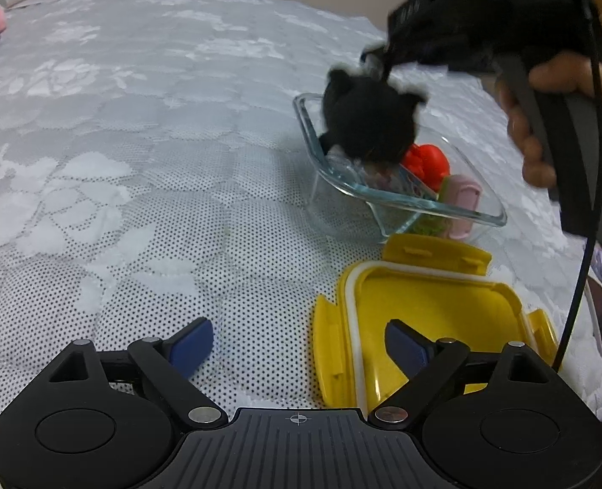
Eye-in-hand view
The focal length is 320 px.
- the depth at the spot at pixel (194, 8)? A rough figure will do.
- It's roughly 59 cm from the lens.
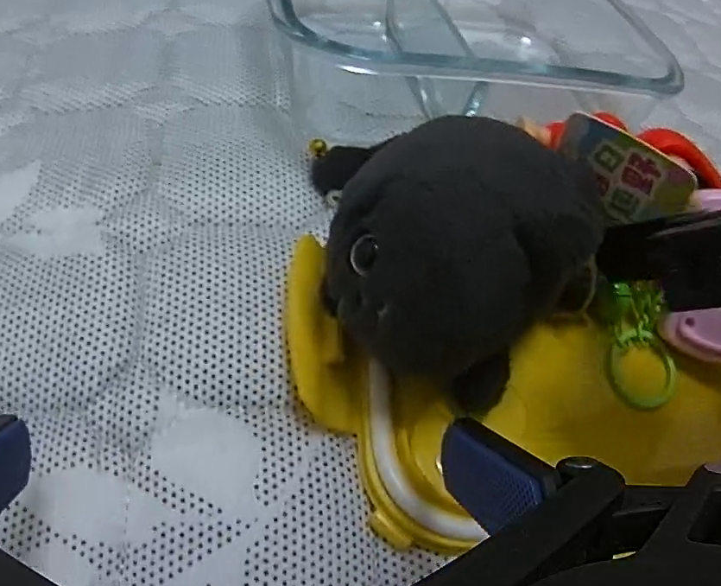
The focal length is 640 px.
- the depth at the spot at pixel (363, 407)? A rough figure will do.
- It's roughly 20 cm from the lens.
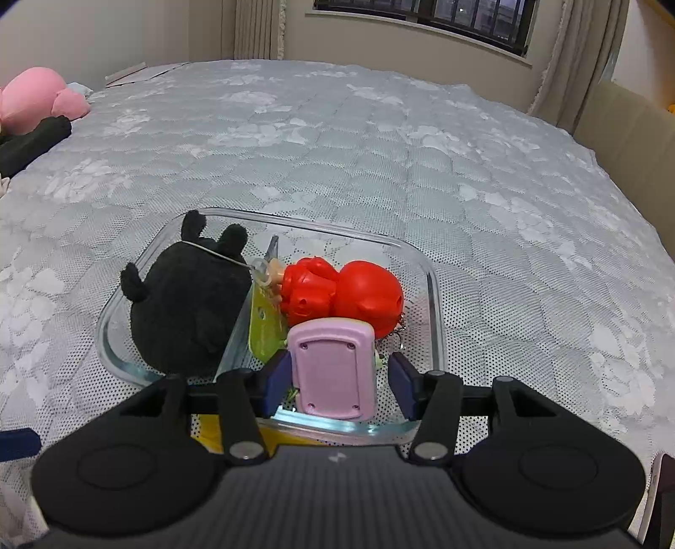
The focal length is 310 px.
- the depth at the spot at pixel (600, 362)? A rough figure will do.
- It's roughly 22 cm from the lens.
